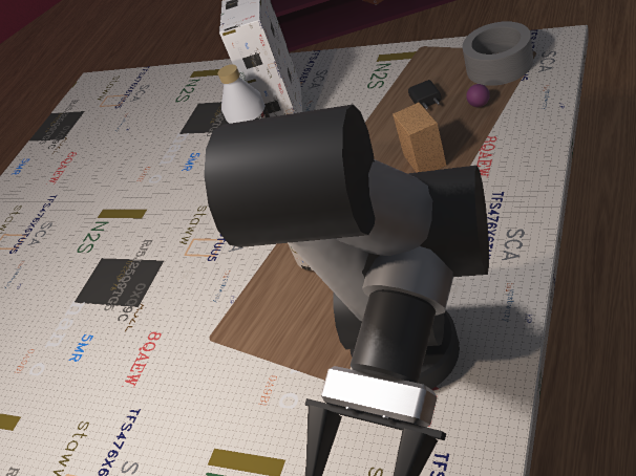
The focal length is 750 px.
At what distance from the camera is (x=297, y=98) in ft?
4.215

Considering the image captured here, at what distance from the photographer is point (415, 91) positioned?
1214 mm

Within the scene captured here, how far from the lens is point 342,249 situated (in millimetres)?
599

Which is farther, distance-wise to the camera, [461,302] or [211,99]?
[211,99]

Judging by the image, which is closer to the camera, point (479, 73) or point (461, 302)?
point (461, 302)

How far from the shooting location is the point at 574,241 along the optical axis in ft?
5.910

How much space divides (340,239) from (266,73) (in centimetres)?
64.3

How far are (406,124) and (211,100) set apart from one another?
0.498 m

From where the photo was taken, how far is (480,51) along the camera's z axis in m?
1.245

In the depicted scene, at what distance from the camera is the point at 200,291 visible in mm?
1060

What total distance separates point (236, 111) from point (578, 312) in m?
0.950

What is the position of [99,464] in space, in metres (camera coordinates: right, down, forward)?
(-0.266, 0.276, 0.898)

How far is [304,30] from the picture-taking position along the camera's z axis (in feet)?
9.437

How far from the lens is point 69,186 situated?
53.41 inches

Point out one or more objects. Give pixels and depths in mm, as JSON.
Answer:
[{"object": "charger", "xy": [425, 93], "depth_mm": 1202}, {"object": "box", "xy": [420, 138], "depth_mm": 1052}, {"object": "ball", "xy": [478, 95], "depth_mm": 1146}]

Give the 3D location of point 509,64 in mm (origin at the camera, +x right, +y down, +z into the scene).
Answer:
(295, -268, 1170)

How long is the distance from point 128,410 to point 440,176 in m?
0.540
